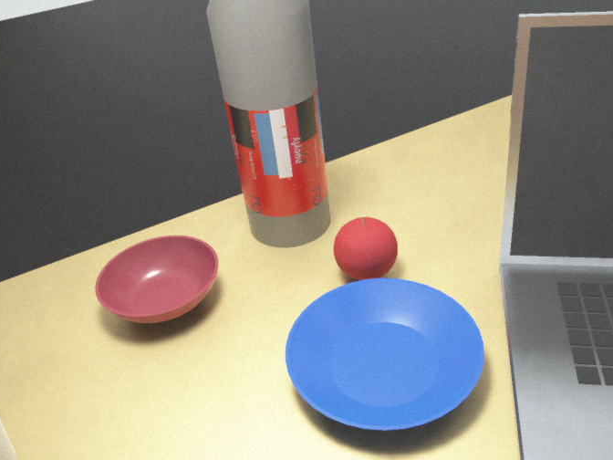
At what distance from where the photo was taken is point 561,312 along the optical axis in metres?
0.502

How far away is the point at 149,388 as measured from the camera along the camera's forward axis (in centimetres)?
50.3

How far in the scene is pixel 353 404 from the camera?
45.8 centimetres

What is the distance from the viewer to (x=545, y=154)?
50.5cm

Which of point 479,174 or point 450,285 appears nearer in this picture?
point 450,285

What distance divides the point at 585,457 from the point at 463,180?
0.363 metres

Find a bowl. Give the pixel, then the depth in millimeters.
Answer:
[158, 278], 606 millimeters

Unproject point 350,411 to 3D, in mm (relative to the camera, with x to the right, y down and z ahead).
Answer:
(33, 133, 447)

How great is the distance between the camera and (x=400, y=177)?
713 mm

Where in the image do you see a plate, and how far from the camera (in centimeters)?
(384, 353), 49.8 centimeters

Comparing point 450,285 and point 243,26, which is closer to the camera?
point 243,26

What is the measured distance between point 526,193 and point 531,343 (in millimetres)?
131

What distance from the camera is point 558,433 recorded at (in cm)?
41.4

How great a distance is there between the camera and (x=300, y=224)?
2.015 feet

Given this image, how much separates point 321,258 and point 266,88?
0.180 meters

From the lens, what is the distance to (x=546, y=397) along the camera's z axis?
0.438 meters

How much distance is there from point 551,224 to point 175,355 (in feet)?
1.142

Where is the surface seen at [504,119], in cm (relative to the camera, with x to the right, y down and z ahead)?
(26.4, -14.8, 80.0)
